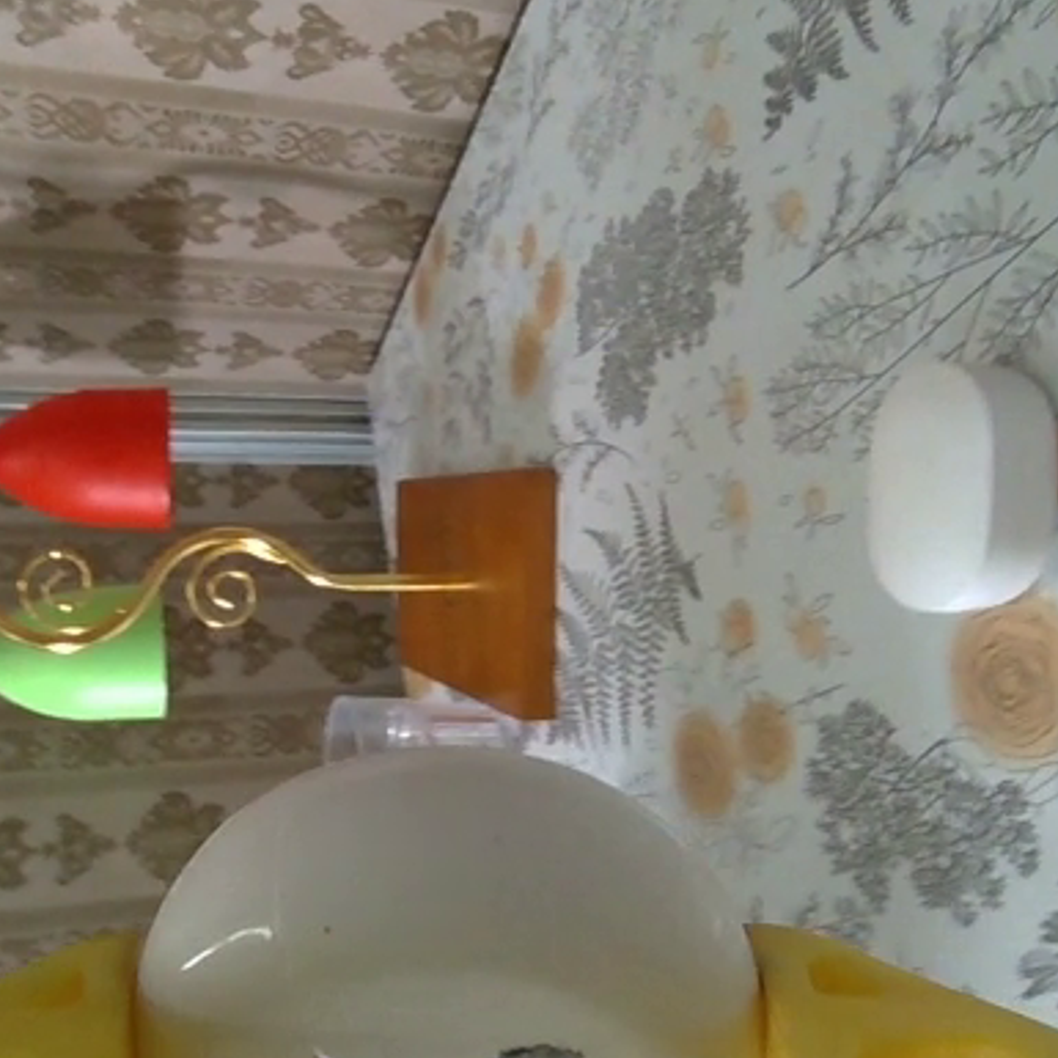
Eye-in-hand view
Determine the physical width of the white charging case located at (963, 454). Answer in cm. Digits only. 4.2
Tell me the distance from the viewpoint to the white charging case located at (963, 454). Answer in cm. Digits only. 24.2
